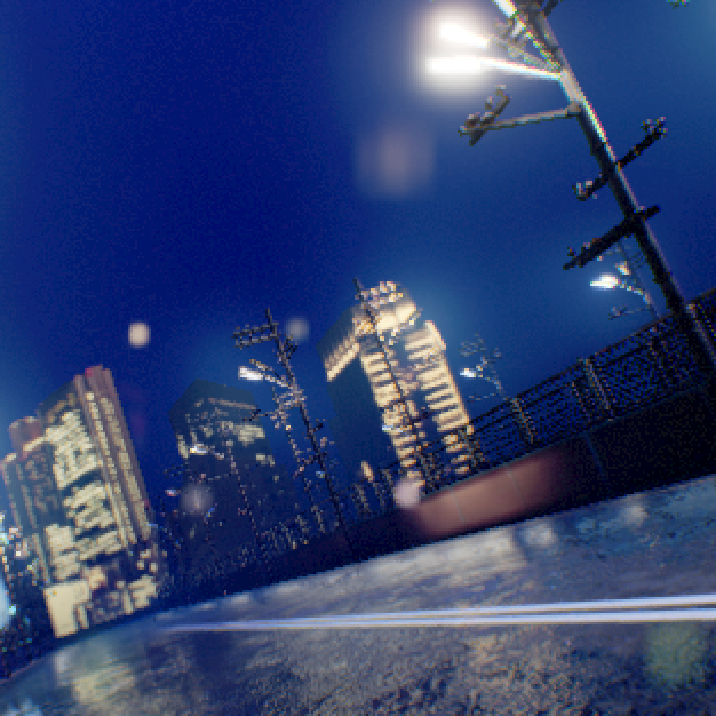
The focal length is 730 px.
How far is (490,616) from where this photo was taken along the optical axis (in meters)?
5.54

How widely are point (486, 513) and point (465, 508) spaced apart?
0.88m

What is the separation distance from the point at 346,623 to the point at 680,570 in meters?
4.20

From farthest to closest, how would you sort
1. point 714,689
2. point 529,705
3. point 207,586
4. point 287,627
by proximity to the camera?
point 207,586 → point 287,627 → point 529,705 → point 714,689

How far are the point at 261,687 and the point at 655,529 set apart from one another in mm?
4193

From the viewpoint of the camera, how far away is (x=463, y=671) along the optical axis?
13.2 ft

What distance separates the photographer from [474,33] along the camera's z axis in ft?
40.5

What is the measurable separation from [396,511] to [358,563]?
3118 mm

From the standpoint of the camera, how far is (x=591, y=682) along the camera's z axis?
3124 mm

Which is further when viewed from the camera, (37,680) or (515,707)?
(37,680)

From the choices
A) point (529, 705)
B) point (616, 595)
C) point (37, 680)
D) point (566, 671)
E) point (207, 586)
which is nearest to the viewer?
point (529, 705)

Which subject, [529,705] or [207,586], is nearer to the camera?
[529,705]

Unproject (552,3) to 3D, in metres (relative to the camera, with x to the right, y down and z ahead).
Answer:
(2.98, -5.65, 12.80)

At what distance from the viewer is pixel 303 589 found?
19.9 m

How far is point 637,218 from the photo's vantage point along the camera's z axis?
39.3 ft

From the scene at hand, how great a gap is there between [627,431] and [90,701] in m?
10.1

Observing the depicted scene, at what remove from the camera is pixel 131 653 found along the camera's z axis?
55.3ft

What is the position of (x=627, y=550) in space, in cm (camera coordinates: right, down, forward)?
(229, 172, 672)

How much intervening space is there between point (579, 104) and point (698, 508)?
281 inches

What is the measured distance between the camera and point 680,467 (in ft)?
42.8

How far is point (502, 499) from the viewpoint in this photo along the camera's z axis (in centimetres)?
1774

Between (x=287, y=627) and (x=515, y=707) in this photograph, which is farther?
(x=287, y=627)

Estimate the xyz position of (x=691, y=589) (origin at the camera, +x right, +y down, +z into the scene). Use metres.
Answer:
(1.82, 1.32, 4.33)
